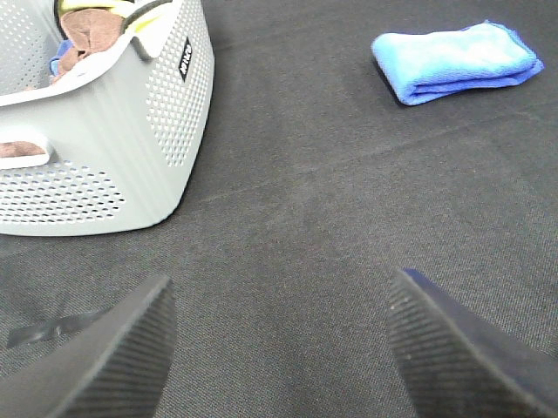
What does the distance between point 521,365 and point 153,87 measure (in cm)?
36.8

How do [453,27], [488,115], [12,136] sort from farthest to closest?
[453,27] > [488,115] > [12,136]

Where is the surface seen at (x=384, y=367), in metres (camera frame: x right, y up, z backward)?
(0.083, -0.138, -0.337)

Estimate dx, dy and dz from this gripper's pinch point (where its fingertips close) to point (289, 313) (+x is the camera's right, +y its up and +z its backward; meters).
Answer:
(0.011, -0.076, -0.254)

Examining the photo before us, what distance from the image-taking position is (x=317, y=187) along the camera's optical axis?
0.462 meters

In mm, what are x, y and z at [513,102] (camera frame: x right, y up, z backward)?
(276, 102, -507)

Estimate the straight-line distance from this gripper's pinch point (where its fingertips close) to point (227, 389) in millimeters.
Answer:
256

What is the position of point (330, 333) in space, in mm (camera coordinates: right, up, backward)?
(44, -119, -359)

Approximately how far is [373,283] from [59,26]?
531 mm

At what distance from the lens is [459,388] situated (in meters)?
0.080

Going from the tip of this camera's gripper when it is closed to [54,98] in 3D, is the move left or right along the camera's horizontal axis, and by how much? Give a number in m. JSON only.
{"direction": "left", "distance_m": 0.157}

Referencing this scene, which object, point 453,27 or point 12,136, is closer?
point 12,136

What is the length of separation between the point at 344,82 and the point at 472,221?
0.254 meters

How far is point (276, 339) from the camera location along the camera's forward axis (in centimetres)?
36.2

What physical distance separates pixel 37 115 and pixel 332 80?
372 mm

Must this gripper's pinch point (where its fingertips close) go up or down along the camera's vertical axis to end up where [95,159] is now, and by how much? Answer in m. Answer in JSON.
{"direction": "up", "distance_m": 0.057}

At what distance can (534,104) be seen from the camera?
1.642 ft

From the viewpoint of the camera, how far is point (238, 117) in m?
0.552

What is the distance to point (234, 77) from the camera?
23.99 inches

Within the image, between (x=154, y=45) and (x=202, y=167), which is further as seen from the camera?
(x=202, y=167)

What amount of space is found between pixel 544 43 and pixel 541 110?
13.9cm

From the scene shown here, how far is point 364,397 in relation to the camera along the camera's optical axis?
32.5cm

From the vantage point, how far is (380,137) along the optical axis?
0.499 meters

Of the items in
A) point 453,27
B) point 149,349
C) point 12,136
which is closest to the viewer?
point 149,349

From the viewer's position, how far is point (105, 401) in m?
0.076

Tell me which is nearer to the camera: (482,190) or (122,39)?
(122,39)

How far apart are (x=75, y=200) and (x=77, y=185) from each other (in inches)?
0.97
